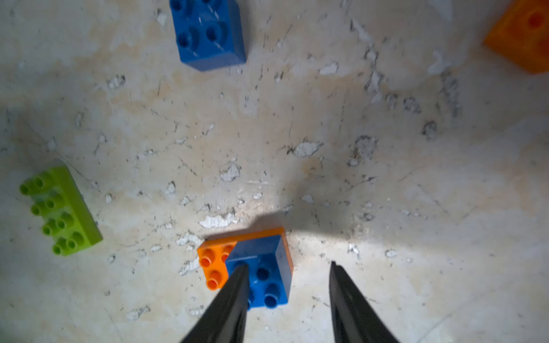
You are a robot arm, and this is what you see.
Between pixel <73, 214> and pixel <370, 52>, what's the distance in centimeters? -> 23.3 cm.
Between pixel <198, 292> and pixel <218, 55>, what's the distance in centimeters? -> 16.3 cm.
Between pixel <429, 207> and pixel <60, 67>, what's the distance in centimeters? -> 26.5 cm.
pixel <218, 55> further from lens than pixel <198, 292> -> No.
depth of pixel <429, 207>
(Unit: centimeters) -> 11.9 cm.
